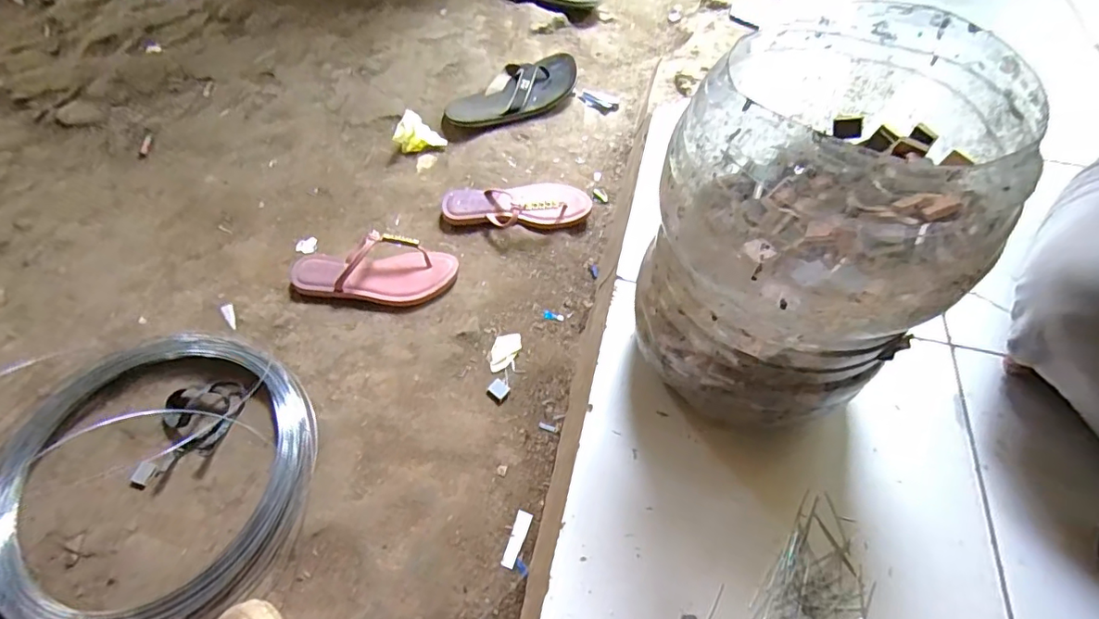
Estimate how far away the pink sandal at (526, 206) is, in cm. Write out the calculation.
Opposite edges: (440, 206), (593, 206)
Physical size ≈ 23.6 cm
Size in the image = 593 − 440 = 153 px
Focal length ≈ 540 px
Depth = focal length × physical size / size in the image = 540 × 23.6 / 153 = 83.3 cm
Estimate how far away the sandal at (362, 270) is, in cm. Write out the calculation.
Opposite edges: (296, 260), (455, 281)
Physical size ≈ 22.1 cm
Size in the image = √((455 − 296)² + (281 − 260)²) = 160 px
Depth = focal length × physical size / size in the image = 540 × 22.1 / 160 = 74.6 cm
